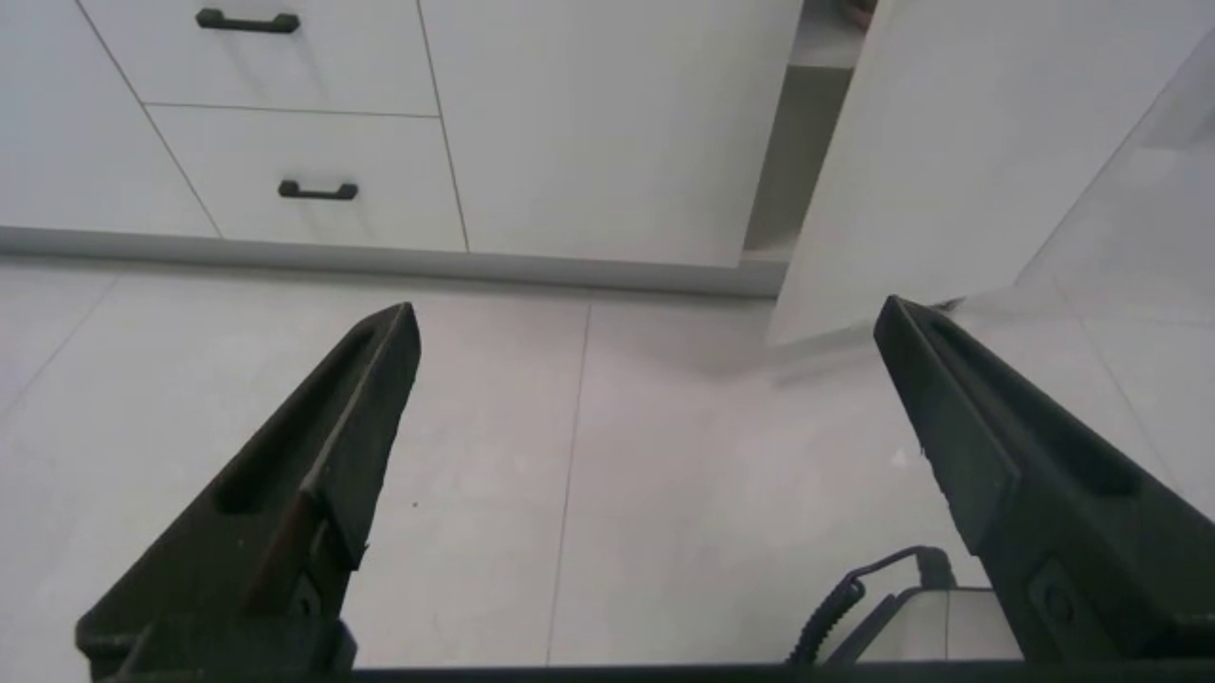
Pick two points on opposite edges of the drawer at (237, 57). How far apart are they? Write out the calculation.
True size ≈ 33.0 cm
Endpoints: (114, 57), (426, 57)
Apparent size = 426 - 114 = 312 px
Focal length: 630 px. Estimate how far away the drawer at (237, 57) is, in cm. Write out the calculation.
Depth = focal length * true size / apparent size = 630 * 33.0 / 312 = 66.6 cm
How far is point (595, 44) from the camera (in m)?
0.60
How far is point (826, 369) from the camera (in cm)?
83.7
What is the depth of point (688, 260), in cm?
79.3
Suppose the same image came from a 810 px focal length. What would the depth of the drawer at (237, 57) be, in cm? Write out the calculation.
Depth = focal length * true size / apparent size = 810 * 33.0 / 312 = 85.7 cm
